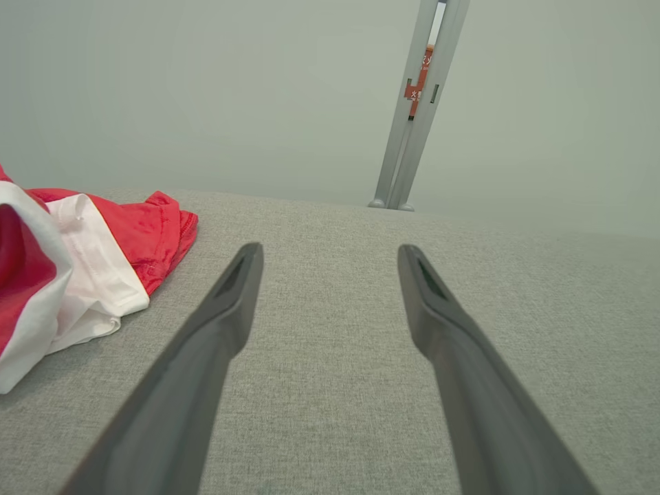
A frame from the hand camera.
Is the spot at 372,234 farther from the camera than the spot at 460,64, or is it the other way around?
spot at 460,64
Relative to the camera, is the spot at 33,324 farther off than the spot at 551,206? Return a boolean.
false
Give me the range from the camera to the spot at 588,45. Use m. Digits only.
0.608
What's the camera depth reading for the spot at 361,433 (m)? Digits only.
0.202
What distance separates the spot at 207,229 from the camera (m)? Digits only.
0.344
How much distance lies between the spot at 33,324 and the spot at 460,64, point to point (m)? Digits only.
0.712
Give the 3D distance separating the spot at 551,206 and the spot at 361,433. Use m. Digits only.
0.815
I want to know how far the spot at 588,45 is from the spot at 372,234. Use m. Digits only.
0.608
